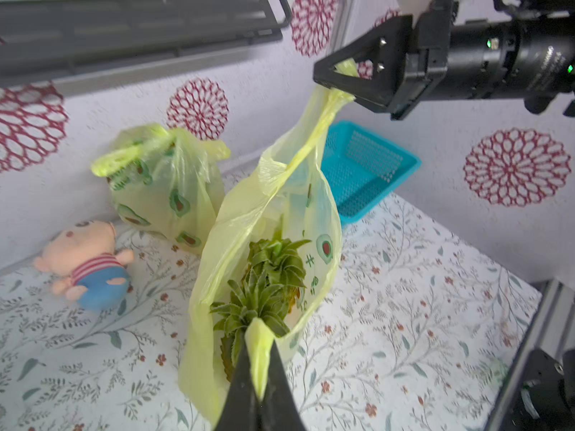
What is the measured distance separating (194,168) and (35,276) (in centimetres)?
42.0

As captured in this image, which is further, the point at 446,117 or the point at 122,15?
the point at 446,117

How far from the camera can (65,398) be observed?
1.094ft

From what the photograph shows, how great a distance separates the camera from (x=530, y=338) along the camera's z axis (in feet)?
1.695

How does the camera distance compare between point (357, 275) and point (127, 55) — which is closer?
point (127, 55)

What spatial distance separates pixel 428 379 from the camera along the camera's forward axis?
0.439 meters

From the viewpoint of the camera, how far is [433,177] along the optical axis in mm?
734

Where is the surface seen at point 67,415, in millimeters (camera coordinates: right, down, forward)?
(-321, 274, 322)

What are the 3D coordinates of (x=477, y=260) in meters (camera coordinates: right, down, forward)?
(0.448, 0.100, 0.621)

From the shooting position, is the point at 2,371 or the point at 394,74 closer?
the point at 394,74

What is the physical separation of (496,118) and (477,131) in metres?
0.041

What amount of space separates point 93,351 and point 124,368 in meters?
0.064

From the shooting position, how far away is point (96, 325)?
401 millimetres

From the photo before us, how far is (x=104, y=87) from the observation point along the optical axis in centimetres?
39.6

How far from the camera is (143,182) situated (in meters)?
0.343

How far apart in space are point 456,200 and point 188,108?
2.434 ft

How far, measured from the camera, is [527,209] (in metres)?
0.617
